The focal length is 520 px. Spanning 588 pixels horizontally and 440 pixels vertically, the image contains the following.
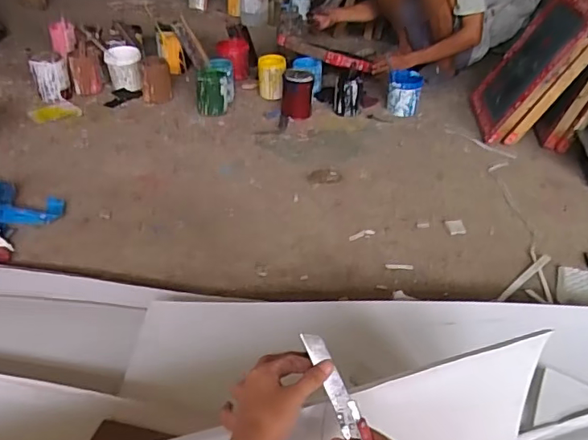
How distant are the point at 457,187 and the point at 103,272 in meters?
0.916

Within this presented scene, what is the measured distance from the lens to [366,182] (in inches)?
56.54

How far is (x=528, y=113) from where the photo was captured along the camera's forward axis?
60.43 inches

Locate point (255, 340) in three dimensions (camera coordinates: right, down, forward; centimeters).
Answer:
(-6.3, 19.9, 85.0)

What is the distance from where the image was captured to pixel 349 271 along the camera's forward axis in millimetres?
1145

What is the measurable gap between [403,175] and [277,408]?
112.4 cm

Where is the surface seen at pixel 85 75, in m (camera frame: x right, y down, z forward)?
(-0.723, -0.505, 1.820)

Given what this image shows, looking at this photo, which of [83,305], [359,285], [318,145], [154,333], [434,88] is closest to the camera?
[154,333]

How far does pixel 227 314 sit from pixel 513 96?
3.783 ft

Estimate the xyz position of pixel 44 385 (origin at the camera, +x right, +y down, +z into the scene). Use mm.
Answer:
(-361, 239, 761)

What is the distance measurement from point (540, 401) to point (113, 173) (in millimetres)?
1171

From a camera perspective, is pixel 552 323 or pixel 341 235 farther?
pixel 341 235

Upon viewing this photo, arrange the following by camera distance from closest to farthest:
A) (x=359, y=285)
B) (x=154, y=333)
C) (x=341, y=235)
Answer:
(x=154, y=333) → (x=359, y=285) → (x=341, y=235)

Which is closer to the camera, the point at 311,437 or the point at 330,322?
the point at 311,437

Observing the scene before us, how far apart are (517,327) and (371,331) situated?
10.19 inches

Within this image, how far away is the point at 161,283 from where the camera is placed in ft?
3.635

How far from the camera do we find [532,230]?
1241 millimetres

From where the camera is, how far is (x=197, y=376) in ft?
2.639

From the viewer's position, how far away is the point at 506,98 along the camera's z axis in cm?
158.2

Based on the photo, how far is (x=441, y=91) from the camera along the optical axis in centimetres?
195.6

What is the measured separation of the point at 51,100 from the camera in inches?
69.39

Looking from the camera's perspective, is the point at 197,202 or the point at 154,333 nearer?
the point at 154,333

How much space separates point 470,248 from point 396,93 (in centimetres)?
73.1
